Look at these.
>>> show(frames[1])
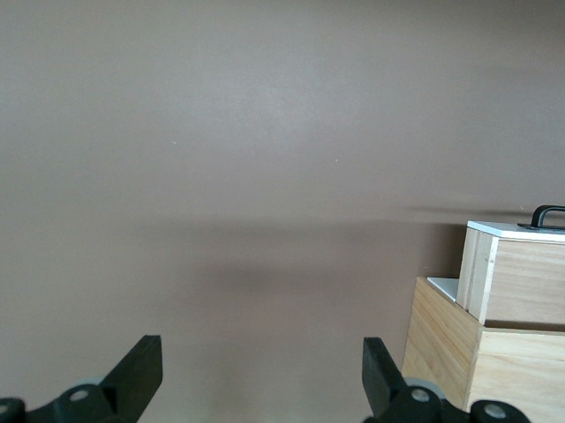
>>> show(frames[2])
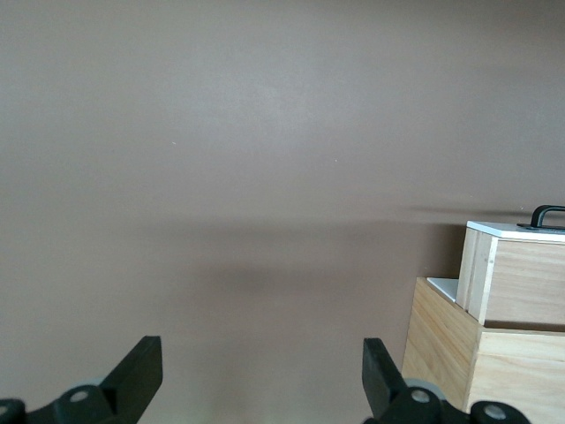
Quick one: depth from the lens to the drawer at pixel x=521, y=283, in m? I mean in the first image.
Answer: 0.462 metres
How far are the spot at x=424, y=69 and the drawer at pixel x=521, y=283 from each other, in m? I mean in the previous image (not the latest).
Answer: 0.365 metres
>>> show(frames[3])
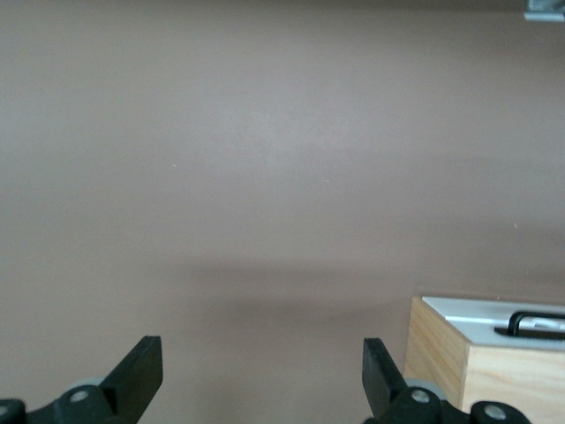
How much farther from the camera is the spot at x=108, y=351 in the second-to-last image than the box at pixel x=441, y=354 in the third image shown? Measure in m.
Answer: 0.137 metres
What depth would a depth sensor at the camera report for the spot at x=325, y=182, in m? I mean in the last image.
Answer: 0.615 metres
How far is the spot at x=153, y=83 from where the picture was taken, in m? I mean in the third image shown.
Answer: 0.597 metres
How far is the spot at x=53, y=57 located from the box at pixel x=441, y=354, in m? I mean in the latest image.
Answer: 0.804 metres
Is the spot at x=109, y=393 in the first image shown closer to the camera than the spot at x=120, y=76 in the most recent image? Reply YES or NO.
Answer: YES
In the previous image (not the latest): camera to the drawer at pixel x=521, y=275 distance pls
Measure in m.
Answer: 0.460 metres
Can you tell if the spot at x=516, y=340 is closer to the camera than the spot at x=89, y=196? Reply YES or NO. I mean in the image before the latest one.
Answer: YES
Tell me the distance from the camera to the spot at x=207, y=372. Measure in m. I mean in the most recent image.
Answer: 0.651 metres
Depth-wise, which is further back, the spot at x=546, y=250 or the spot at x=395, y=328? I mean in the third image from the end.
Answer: the spot at x=395, y=328
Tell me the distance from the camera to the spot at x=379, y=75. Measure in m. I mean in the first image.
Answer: 0.569 metres
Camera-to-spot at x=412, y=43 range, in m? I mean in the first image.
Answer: 0.561 metres
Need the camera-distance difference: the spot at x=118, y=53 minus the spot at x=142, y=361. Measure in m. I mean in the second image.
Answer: 0.413 metres
